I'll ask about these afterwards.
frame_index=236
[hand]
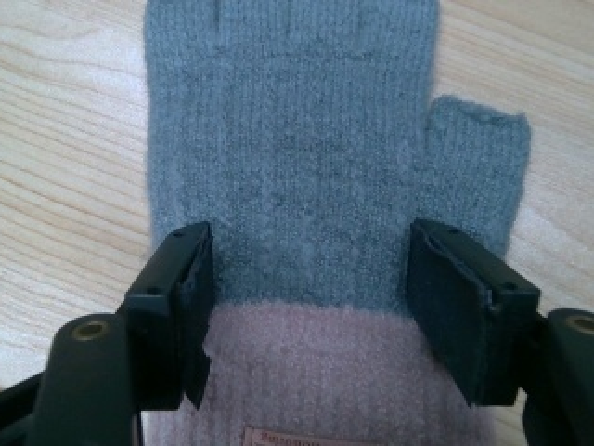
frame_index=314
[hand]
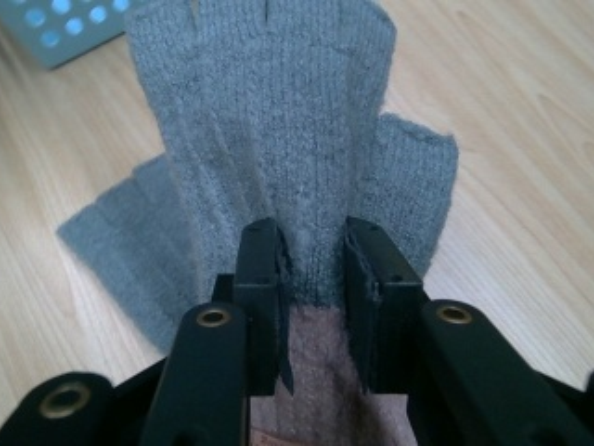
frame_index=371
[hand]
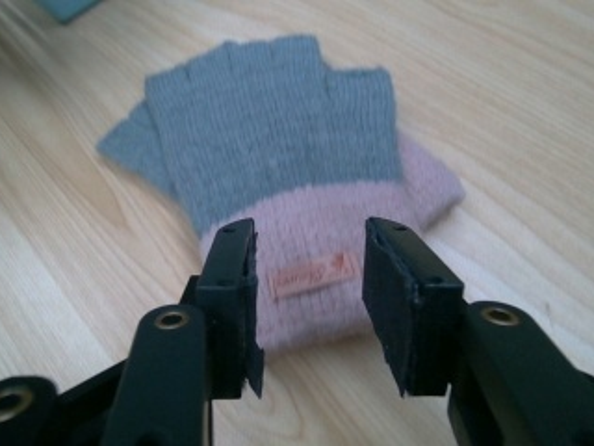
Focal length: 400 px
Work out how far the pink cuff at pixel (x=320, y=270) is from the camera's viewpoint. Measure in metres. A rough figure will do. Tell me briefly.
0.14 metres from the camera.

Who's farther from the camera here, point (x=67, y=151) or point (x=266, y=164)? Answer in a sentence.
Point (x=67, y=151) sits farther back.

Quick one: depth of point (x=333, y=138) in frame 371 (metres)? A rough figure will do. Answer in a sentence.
The depth is 0.17 metres.

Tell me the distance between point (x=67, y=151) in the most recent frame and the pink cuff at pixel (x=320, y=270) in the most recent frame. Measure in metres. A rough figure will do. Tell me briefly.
Best guess: 0.15 metres.

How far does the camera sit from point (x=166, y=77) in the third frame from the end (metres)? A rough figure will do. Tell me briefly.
0.12 metres.

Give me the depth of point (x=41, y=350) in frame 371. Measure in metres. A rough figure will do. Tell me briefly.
Close to 0.16 metres.

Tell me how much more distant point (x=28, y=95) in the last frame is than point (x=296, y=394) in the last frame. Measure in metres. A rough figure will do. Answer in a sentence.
Point (x=28, y=95) in the last frame is farther by 0.07 metres.

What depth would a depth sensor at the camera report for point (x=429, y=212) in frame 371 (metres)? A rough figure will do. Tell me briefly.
Roughly 0.17 metres from the viewpoint.

